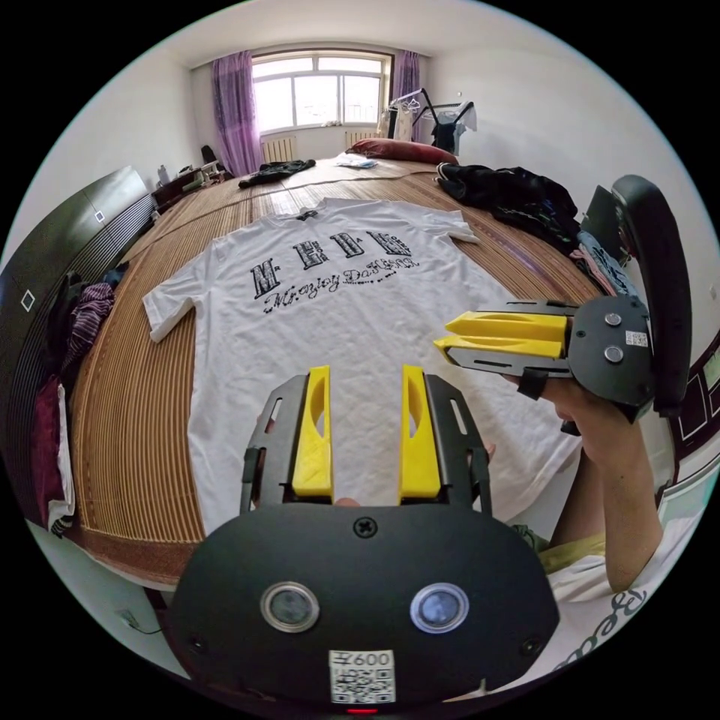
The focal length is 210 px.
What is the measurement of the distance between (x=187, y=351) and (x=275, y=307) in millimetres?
219

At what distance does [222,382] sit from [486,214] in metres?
1.12

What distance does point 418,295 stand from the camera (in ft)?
1.41

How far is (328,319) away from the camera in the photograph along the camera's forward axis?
0.39 metres

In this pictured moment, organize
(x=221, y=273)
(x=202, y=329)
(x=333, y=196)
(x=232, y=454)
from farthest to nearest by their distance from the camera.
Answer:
(x=333, y=196) > (x=221, y=273) > (x=202, y=329) > (x=232, y=454)

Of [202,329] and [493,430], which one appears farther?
[202,329]

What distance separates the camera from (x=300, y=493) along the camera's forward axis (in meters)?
0.06

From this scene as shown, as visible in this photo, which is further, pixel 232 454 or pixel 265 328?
pixel 265 328

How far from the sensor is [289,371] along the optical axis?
1.094ft

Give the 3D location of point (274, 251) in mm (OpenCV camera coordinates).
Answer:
(-257, -331, 521)

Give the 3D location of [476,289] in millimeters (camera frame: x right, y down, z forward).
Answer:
(270, -191, 453)

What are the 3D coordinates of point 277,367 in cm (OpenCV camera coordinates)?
(-14.5, -0.2, 33.8)

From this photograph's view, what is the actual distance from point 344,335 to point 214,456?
288mm

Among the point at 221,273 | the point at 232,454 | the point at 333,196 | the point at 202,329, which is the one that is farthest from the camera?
the point at 333,196

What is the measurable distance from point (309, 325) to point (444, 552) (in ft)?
1.26

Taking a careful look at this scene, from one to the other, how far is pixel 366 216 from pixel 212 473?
0.82 meters

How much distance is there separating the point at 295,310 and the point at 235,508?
0.36 m

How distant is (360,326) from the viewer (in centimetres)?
38.0

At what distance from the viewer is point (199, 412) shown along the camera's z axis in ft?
0.91

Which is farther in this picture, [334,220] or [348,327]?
[334,220]

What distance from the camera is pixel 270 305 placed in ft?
1.35

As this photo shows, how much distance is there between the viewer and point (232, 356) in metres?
0.34

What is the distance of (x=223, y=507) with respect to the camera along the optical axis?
0.710 ft
